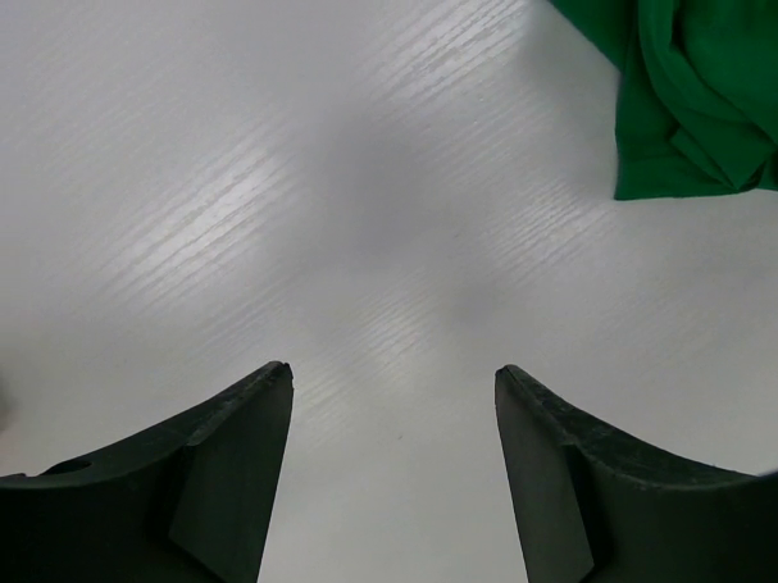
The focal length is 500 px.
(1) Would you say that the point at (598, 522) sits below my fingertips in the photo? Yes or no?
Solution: Yes.
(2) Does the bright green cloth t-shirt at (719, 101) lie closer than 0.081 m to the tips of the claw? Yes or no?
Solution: No.
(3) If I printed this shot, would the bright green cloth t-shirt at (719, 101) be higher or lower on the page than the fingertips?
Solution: Higher.
